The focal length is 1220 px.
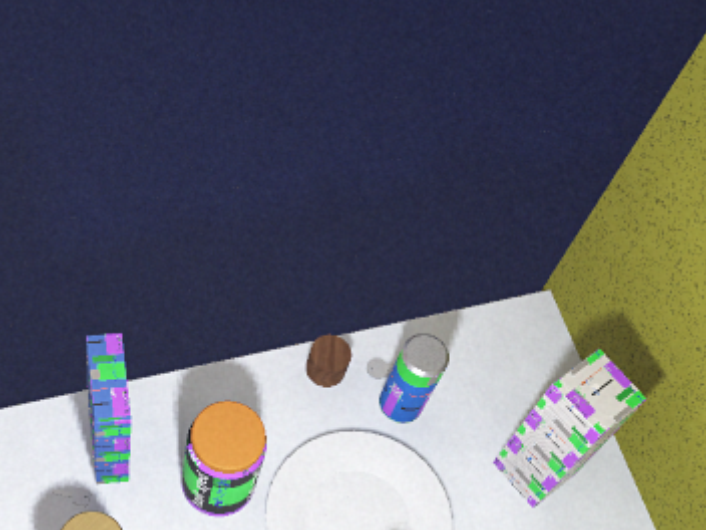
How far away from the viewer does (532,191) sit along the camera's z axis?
2761 mm

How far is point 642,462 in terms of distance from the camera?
142.8 centimetres

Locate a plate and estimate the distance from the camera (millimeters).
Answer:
(358,516), 1363 millimeters

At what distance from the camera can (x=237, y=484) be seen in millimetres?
1254

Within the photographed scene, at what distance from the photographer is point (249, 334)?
2452 mm

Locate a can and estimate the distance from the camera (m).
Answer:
(414, 378), 1.336 m

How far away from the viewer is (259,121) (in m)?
2.728

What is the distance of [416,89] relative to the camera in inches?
112.31
